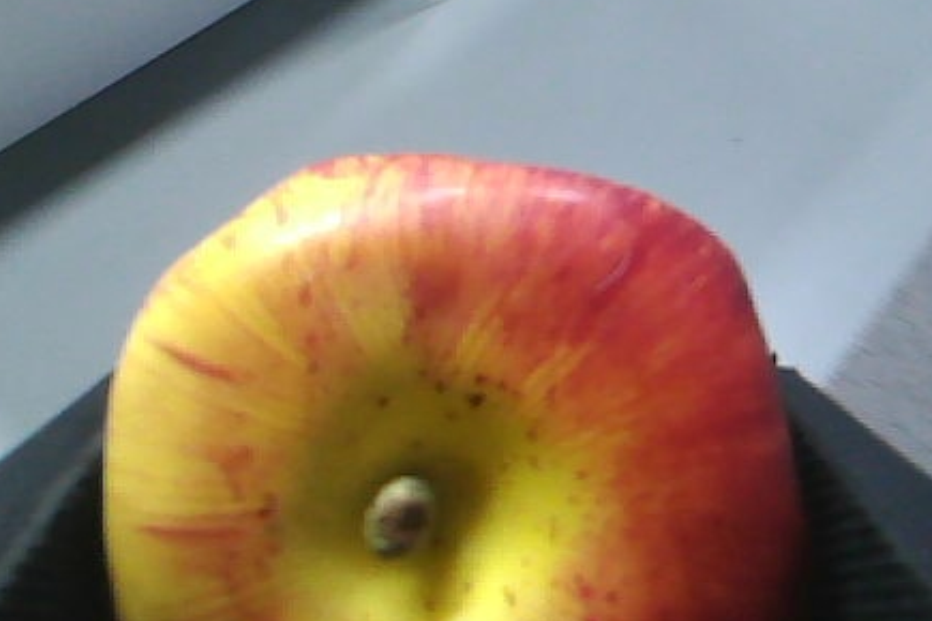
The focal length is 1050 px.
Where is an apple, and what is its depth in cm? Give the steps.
Pixel: (453, 461)
Opposite edges: (106, 436), (787, 436)
Span in the image = 787 - 106 = 681 px
Physical span ≈ 5.8 cm
Distance from the camera = focal length · physical span / span in the image = 1050 · 5.8 / 681 = 8.9 cm
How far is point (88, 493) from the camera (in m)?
0.087
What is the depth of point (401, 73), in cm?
200.3
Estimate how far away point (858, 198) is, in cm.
174.0
